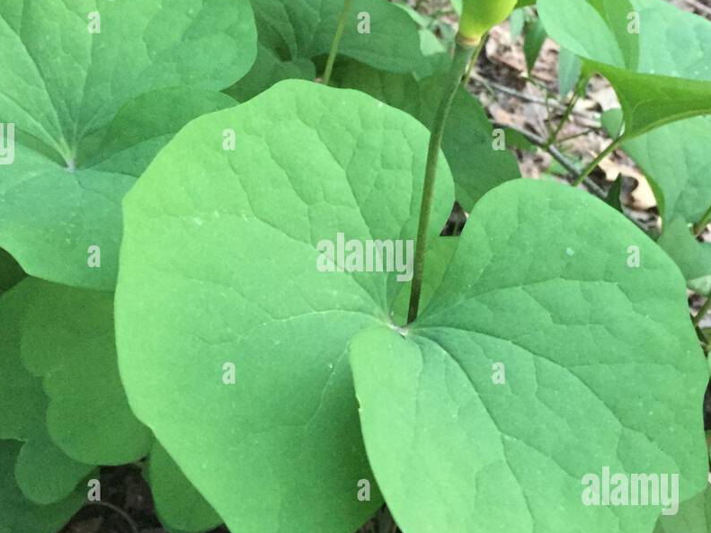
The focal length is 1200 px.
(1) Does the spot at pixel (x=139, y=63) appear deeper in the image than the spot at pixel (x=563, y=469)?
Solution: Yes.
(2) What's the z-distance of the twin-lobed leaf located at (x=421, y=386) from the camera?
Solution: It's 242 mm away.
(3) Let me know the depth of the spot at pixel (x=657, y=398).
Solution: I'd estimate 249 mm.
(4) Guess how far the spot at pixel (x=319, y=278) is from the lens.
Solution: The camera is 252 mm from the spot at pixel (x=319, y=278).
